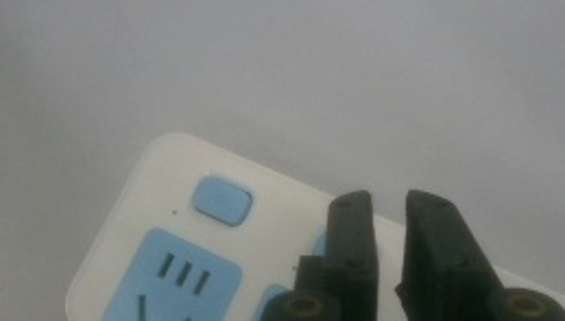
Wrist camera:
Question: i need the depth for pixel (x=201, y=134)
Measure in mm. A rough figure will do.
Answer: around 192 millimetres

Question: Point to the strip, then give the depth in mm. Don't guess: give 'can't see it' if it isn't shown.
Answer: (x=162, y=287), 147 millimetres

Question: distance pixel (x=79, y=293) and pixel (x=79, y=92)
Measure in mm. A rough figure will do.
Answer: around 90 millimetres

